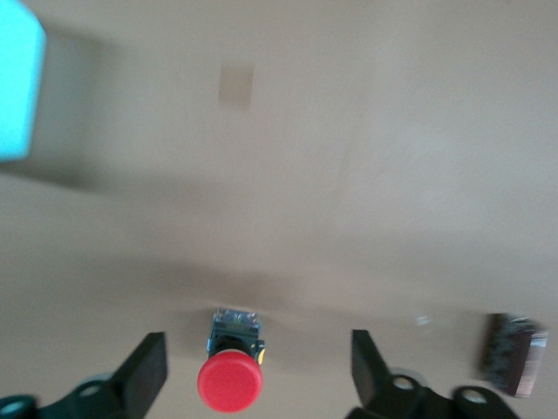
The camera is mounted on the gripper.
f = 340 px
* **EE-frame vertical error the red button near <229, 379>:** down 43 mm
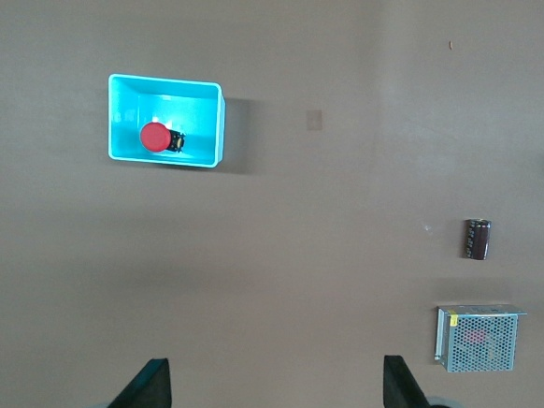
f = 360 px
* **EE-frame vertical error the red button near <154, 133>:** up 158 mm
